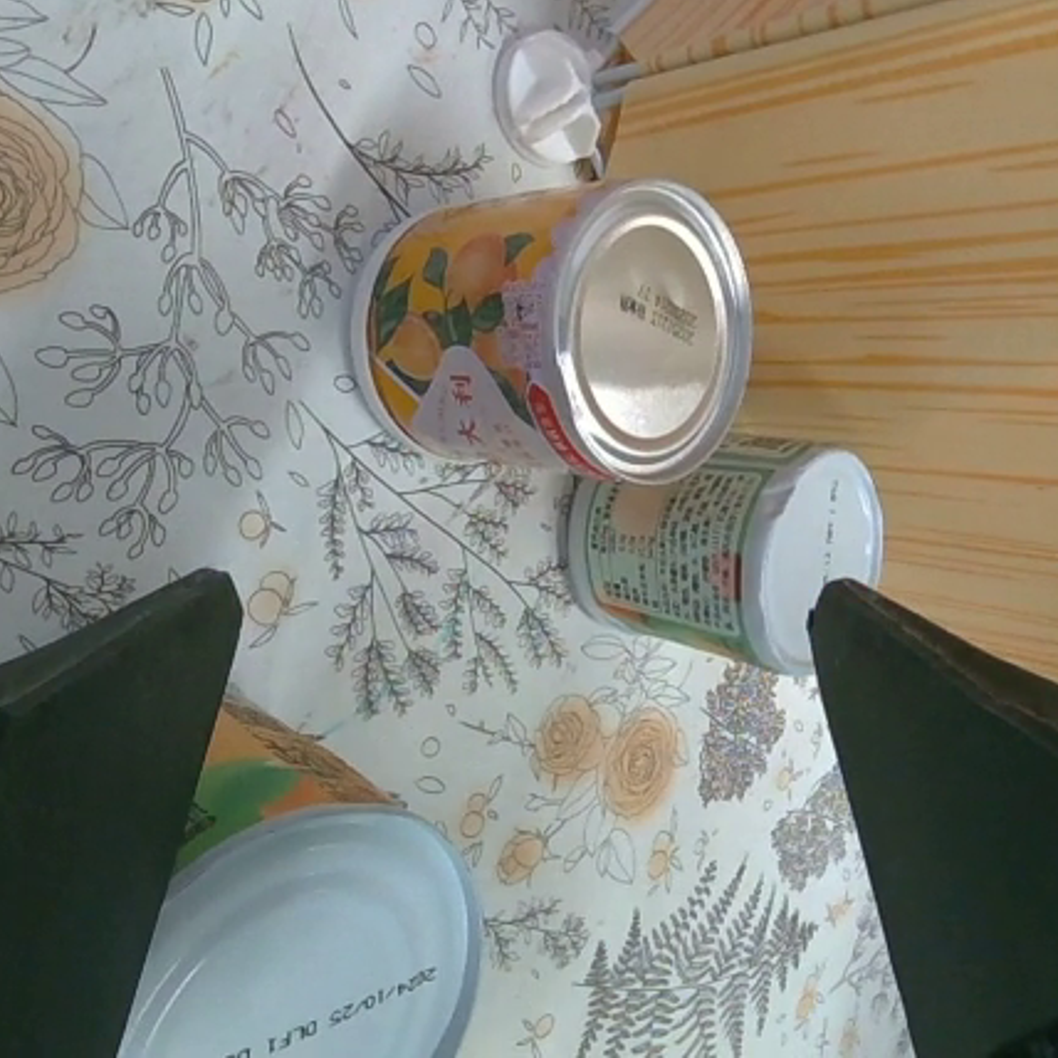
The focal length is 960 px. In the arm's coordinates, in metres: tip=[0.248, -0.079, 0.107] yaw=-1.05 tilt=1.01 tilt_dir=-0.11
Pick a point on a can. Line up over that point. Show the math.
Can: at (562, 327)
Going straight down, the gripper lands at: (223, 518)
Gap right in the image ≈ 0.036 m
Gap up in the image ≈ 0.043 m
Image right, in the arm's axes = (cos(yaw), sin(yaw)) = (cos(-1.05), sin(-1.05)) = (0.498, -0.867)
Image up, in the arm's axes = (-sin(yaw), cos(yaw)) = (0.867, 0.498)
Move = gap right × image right + gap up × image up = 0.036 × (0.498, -0.867) + 0.043 × (0.867, 0.498) = (0.055, -0.010) m
Target = tip + move = (0.248, -0.079) + (0.055, -0.010) = (0.303, -0.089) m
Distance to move = √(0.055² + (-0.010)²) = 0.056 m
Lined up to begin with (within 0.02 m)? 0.056 ≥ 0.02, so no
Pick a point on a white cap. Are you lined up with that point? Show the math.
White cap: at (545, 67)
Going straight down, the gripper lands at: (223, 518)
Gap right in the image ≈ 0.088 m
Gap up in the image ≈ 0.113 m
Image right, in the arm's axes = (cos(yaw), sin(yaw)) = (cos(-1.05), sin(-1.05)) = (0.498, -0.867)
Image up, in the arm's axes = (-sin(yaw), cos(yaw)) = (0.867, 0.498)
Move = gap right × image right + gap up × image up = 0.088 × (0.498, -0.867) + 0.113 × (0.867, 0.498) = (0.142, -0.020) m
Target = tip + move = (0.248, -0.079) + (0.142, -0.020) = (0.390, -0.099) m
Distance to move = √(0.142² + (-0.020)²) = 0.143 m
Lined up (within 0.02 m)? 0.143 ≥ 0.02, so no
